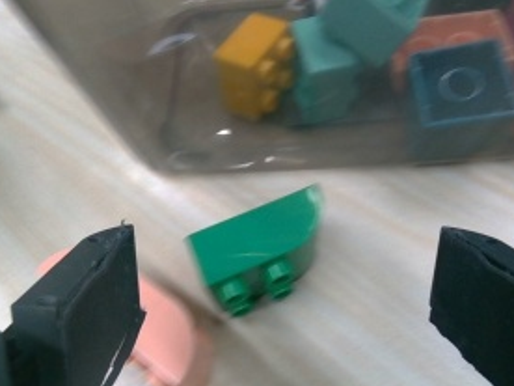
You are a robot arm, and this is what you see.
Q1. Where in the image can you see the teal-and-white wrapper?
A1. not in view

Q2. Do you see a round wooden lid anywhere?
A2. no

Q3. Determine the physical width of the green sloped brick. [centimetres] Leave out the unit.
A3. 3.9

